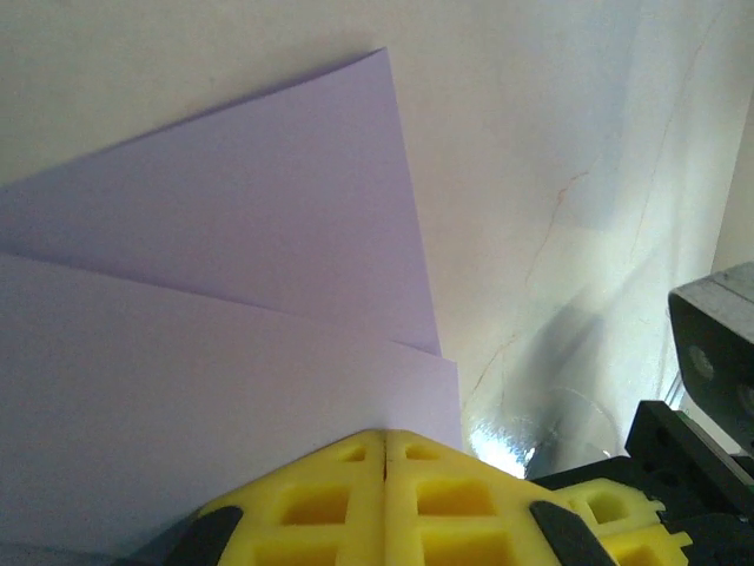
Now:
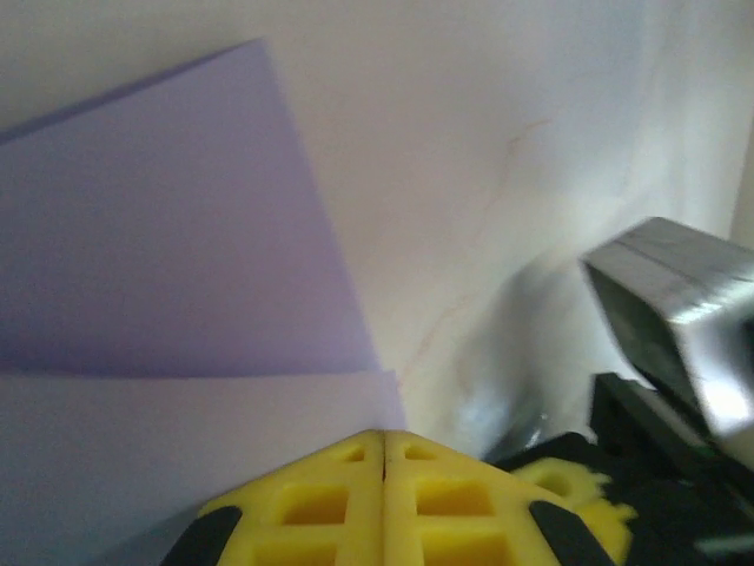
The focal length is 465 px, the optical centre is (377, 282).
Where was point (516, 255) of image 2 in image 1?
[554, 296]
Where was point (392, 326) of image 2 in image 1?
[459, 360]
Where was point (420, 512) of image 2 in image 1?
on the gripper
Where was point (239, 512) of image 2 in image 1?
on the gripper
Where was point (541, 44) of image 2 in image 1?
[589, 105]
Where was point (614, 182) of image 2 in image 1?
[630, 230]
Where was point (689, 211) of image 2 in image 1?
[682, 259]
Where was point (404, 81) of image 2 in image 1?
[491, 135]
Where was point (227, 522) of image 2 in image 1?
on the gripper
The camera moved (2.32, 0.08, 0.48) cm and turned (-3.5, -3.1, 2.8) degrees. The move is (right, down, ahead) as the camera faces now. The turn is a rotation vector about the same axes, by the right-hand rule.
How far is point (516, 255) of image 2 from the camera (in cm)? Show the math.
Match in image 1: (554, 296)
Lens distortion: small
With the camera's turn undone = (554, 296) rotated by (3.5, 3.1, -2.8) degrees = (583, 258)
Disparity in x = 583 - 516 = 67 px
Pixels from centre = 583 - 377 = 206 px
Depth = (focal length * move right - pixels from centre * move ahead) / disparity = (465 * 2.32 - 206 * 0.48) / 67 = (1078.8 - 98.88) / 67 = 979.92 / 67 = 14.6 cm
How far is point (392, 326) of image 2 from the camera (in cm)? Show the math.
Match in image 1: (459, 360)
Lens distortion: small
With the camera's turn undone = (459, 360) rotated by (3.5, 3.1, -2.8) degrees = (487, 327)
Disparity in x = 487 - 392 = 95 px
Pixels from centre = 487 - 377 = 110 px
Depth = (focal length * move right - pixels from centre * move ahead) / disparity = (465 * 2.32 - 110 * 0.48) / 95 = (1078.8 - 52.8) / 95 = 1026 / 95 = 10.8 cm
